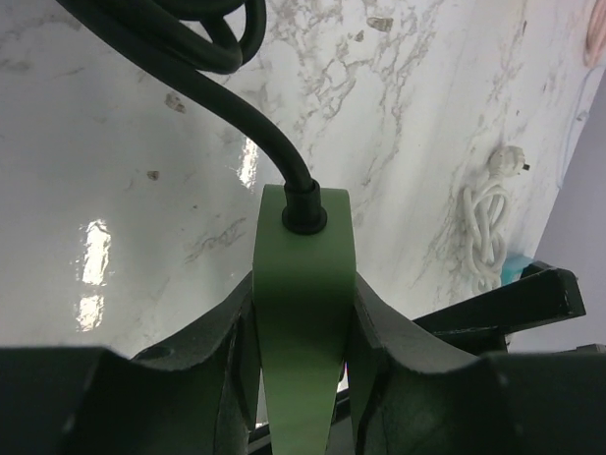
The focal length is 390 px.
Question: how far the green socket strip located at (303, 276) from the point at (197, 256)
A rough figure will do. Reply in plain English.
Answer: The distance of the green socket strip located at (303, 276) from the point at (197, 256) is about 119 mm.

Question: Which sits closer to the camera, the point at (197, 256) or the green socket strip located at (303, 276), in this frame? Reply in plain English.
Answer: Looking at the point at (197, 256) and the green socket strip located at (303, 276), what sits nearer the lens is the green socket strip located at (303, 276).

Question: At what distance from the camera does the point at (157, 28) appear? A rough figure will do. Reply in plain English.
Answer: From where the picture was taken, the point at (157, 28) is about 74 mm away.

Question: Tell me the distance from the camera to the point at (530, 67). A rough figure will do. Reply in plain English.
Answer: The point at (530, 67) has a depth from the camera of 431 mm.

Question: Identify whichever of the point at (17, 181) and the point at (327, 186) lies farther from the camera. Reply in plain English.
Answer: Between the point at (17, 181) and the point at (327, 186), the more distant from the lens is the point at (327, 186).

